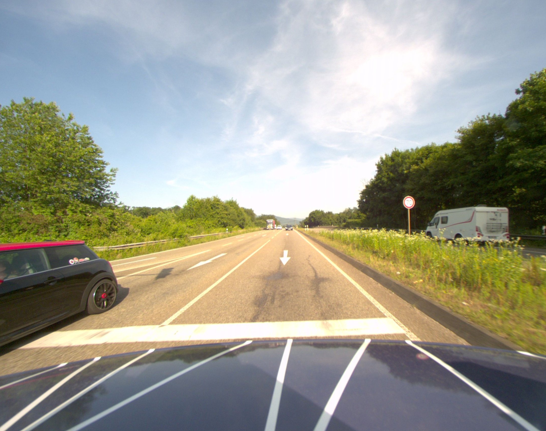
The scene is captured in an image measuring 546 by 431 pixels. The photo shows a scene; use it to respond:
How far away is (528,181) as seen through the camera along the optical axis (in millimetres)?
15299

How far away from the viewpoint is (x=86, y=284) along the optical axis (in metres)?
4.20

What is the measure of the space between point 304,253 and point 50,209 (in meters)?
16.8

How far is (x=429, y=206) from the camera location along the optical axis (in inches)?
1072

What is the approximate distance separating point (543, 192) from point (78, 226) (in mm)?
32692

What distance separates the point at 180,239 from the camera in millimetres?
20910

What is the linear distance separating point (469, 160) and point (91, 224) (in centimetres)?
3103

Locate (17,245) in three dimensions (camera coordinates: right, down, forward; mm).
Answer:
(-13350, 1641, 13186)

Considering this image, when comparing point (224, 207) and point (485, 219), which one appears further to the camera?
point (224, 207)

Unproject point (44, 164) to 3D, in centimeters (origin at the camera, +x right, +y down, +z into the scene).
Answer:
(-1351, -298, 1502)

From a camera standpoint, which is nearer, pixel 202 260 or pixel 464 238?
pixel 202 260

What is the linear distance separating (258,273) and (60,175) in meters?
16.3

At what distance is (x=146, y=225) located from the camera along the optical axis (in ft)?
72.4

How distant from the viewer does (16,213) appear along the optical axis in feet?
51.6

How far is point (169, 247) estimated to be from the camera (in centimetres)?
1964

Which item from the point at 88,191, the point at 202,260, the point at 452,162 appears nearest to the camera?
the point at 202,260

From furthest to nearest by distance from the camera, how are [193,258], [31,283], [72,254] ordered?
[193,258]
[72,254]
[31,283]

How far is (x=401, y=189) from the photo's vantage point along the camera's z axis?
34598 mm

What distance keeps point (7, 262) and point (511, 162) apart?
1059 inches

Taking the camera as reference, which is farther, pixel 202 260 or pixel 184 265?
pixel 202 260

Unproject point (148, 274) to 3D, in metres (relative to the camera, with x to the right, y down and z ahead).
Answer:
(-4.80, 2.32, 9.34)

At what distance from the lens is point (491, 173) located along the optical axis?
1910cm

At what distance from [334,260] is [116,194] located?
21649 mm
